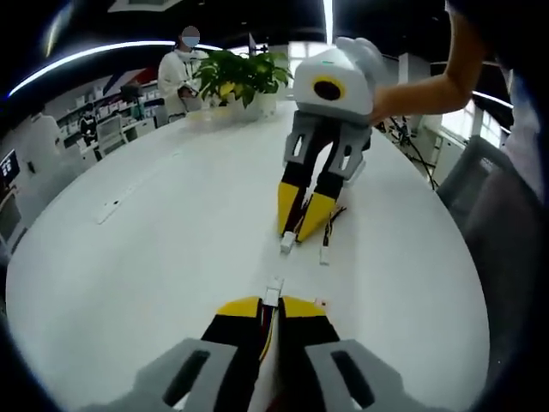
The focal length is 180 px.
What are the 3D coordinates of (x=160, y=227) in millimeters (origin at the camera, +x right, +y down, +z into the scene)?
(-140, 18, 192)

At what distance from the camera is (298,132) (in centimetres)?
17.3

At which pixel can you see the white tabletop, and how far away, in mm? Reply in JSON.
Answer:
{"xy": [129, 257], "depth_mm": 153}

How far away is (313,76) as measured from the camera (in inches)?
4.65

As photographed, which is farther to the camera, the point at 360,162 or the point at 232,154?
the point at 232,154

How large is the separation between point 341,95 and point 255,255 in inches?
6.40

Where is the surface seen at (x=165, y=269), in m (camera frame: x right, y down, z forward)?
(-0.105, 0.055, 0.147)

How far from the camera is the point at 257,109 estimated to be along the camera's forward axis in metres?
0.595

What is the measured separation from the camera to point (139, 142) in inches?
24.76

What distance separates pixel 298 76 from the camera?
12.6cm

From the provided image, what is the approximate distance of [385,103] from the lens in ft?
0.578

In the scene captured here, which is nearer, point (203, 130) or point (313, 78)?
point (313, 78)

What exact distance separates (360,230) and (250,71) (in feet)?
2.033

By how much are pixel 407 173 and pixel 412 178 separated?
0.023 metres

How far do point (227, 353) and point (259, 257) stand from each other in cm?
11.4

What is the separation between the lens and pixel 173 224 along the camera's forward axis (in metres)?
0.197

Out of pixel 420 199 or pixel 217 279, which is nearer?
pixel 217 279

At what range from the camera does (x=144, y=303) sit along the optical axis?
0.115m
